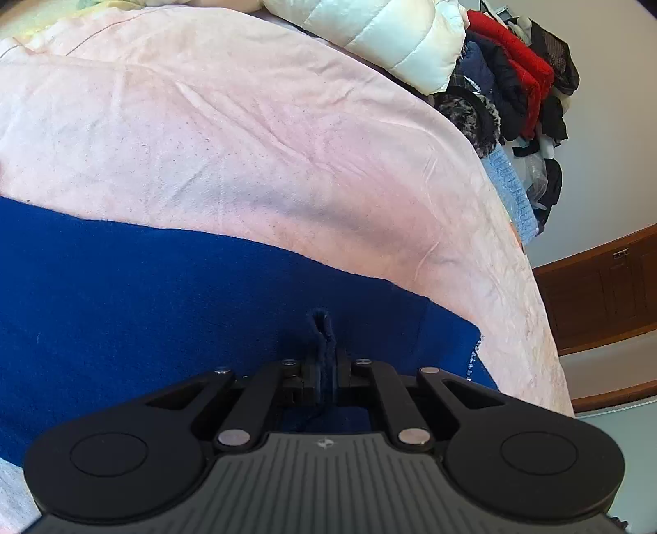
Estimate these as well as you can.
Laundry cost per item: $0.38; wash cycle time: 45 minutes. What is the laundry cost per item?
$0.38
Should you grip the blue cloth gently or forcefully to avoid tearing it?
Gently
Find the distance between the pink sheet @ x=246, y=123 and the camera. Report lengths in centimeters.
The distance between the lens and the pink sheet @ x=246, y=123 is 18.6 centimetres.
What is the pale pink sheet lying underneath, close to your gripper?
The pink sheet is under a blue cloth.
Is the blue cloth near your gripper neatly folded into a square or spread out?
Spread out
